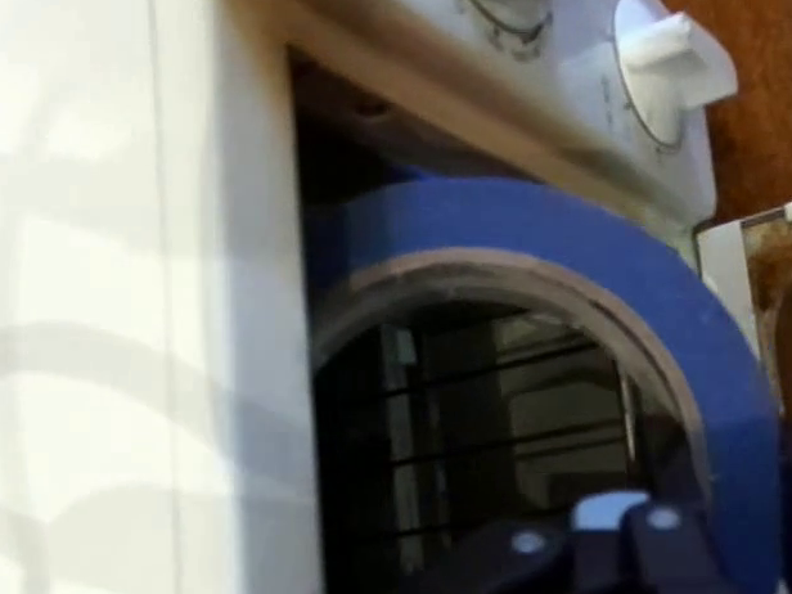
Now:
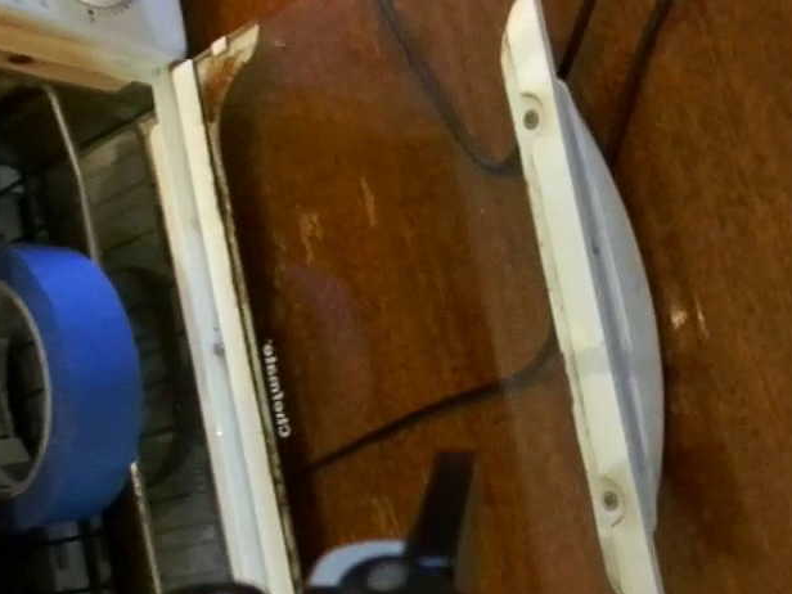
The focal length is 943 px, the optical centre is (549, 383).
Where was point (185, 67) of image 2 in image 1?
[723, 232]
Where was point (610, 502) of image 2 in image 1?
out of view
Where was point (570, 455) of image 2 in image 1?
out of view
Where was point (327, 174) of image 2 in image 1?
out of view
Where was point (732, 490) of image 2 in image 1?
out of view
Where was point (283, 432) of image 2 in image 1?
out of view
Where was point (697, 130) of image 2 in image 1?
out of view
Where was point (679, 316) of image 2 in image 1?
out of view
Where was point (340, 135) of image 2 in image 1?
out of view
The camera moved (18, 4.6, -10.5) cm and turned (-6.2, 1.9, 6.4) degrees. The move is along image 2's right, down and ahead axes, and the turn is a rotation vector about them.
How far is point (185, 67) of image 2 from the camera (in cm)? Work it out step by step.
Match in image 1: (723, 232)
Lens distortion: small
With the camera's turn undone = (723, 232) rotated by (6.2, -1.9, -6.4) degrees = (671, 109)
Parallax in x = 671 - 185 = 486 px
Pixels from centre = 671 - 549 = 122 px
Depth = (focal length × move right - pixels from centre × move ahead) / parallax = (943 × 18 - 122 × (-10.5)) / 486 = (16974 - (-1281)) / 486 = 18255 / 486 = 37.6 cm
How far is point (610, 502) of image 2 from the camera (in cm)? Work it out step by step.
Match in image 1: out of view, so can't triangulate
Depth by eye ≈ 28.3 cm
